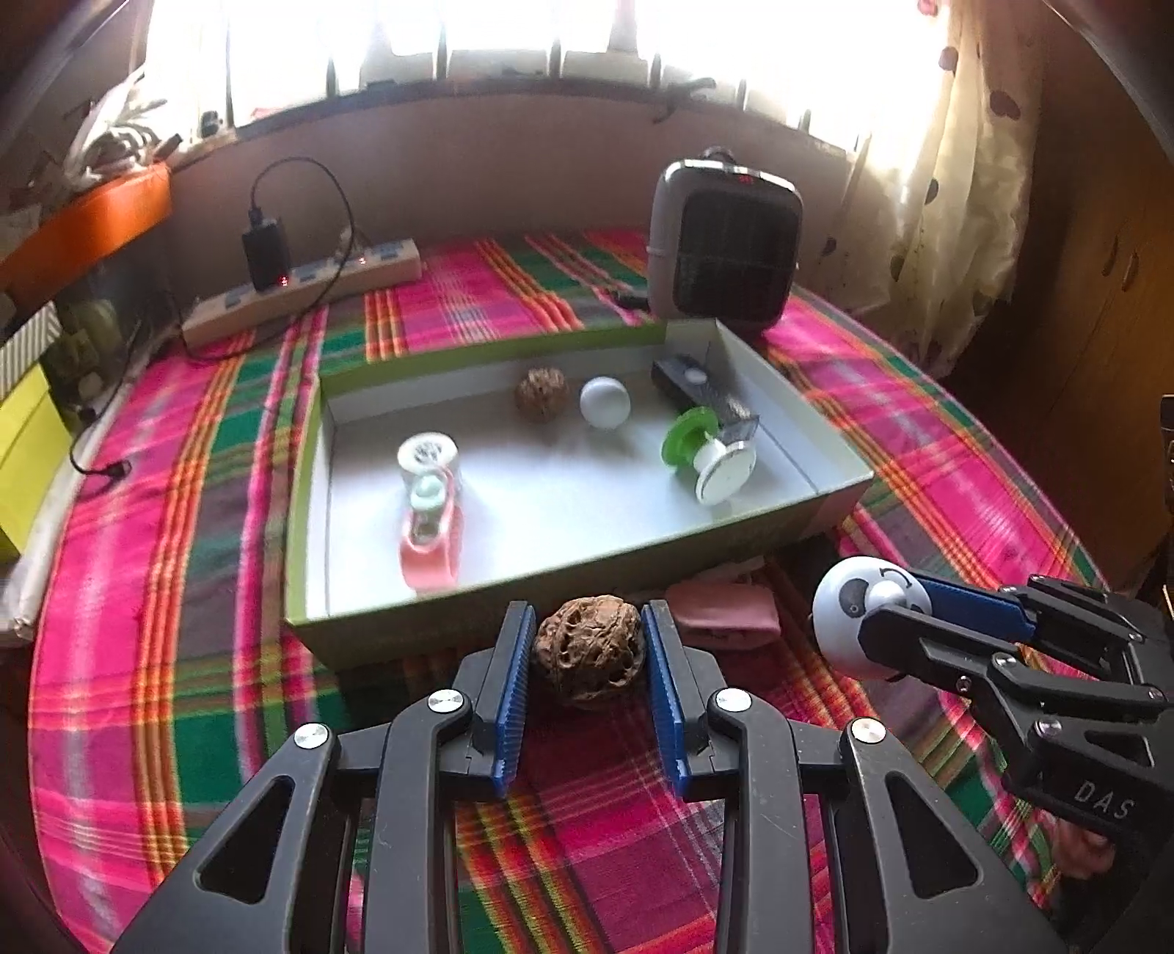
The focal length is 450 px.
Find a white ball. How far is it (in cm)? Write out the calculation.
Pixel: (605, 405)
Edges: (605, 376), (605, 429)
Size in the image = 429 - 376 = 53 px
Actual size ≈ 2.7 cm
Distance = focal length · actual size / size in the image = 450 · 2.7 / 53 = 22.9 cm
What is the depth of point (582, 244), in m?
0.480
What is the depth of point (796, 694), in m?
0.147
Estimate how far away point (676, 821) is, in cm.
11.6
